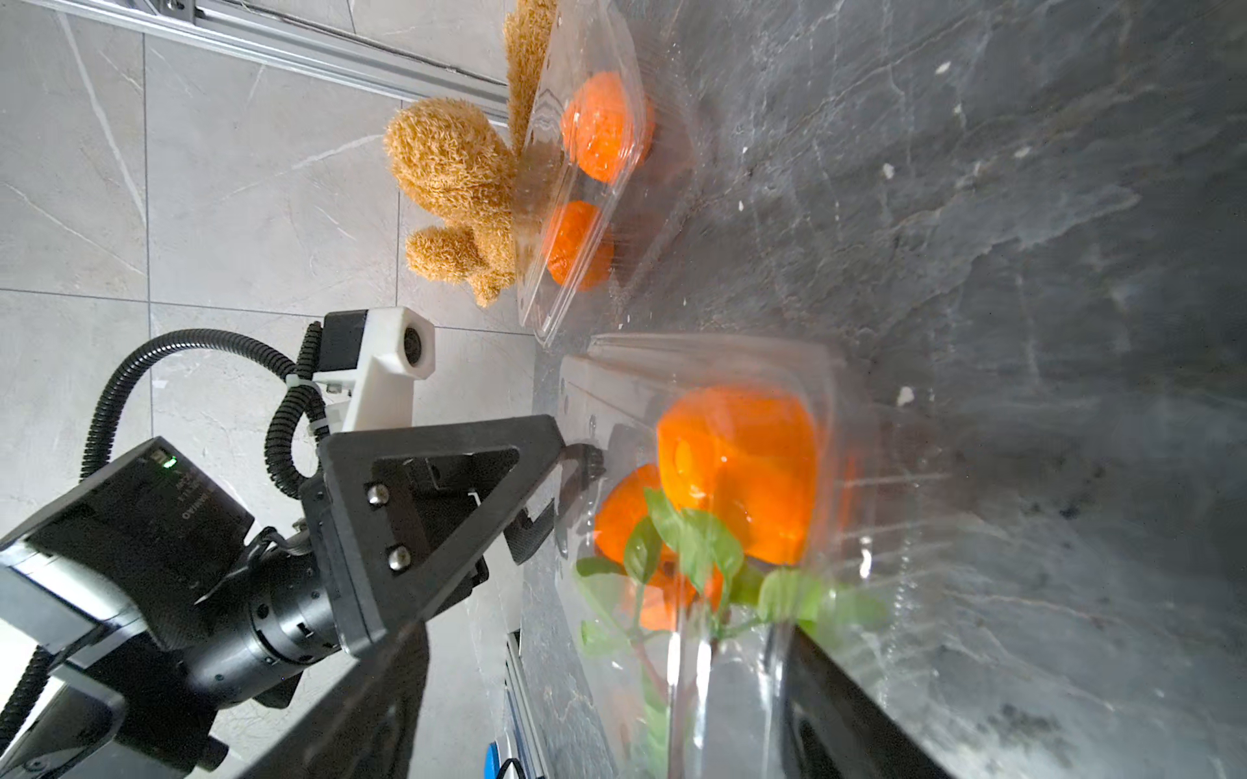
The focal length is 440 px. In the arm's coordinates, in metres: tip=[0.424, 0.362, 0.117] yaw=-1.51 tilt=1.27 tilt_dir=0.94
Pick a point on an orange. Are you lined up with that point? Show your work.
Orange: pixel (573, 217)
Where the gripper would land, going straight down: (911, 597)
Gap right in the picture ≈ -0.143 m
Gap up in the picture ≈ 0.182 m
Picture right, in the arm's axes = (cos(yaw), sin(yaw)) = (cos(-1.51), sin(-1.51)) = (0.061, -0.998)
Picture up, in the arm's axes = (-sin(yaw), cos(yaw)) = (0.998, 0.061)
Move = gap right × picture right + gap up × picture up = -0.143 × (0.061, -0.998) + 0.182 × (0.998, 0.061) = (0.173, 0.154) m
Goal = tip + move = (0.424, 0.362) + (0.173, 0.154) = (0.597, 0.516) m
Distance to move = √(0.173² + 0.154²) = 0.232 m
Lined up (within 0.02 m)? 0.232 ≥ 0.02, so no
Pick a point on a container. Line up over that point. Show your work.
Container: pixel (612, 166)
Where the gripper would land, going straight down: (911, 597)
Gap right in the picture ≈ -0.108 m
Gap up in the picture ≈ 0.195 m
Picture right, in the arm's axes = (cos(yaw), sin(yaw)) = (cos(-1.51), sin(-1.51)) = (0.061, -0.998)
Picture up, in the arm's axes = (-sin(yaw), cos(yaw)) = (0.998, 0.061)
Move = gap right × picture right + gap up × picture up = -0.108 × (0.061, -0.998) + 0.195 × (0.998, 0.061) = (0.188, 0.120) m
Goal = tip + move = (0.424, 0.362) + (0.188, 0.120) = (0.612, 0.482) m
Distance to move = √(0.188² + 0.120²) = 0.223 m
Lined up before moving (within 0.02 m)? 0.223 ≥ 0.02, so no
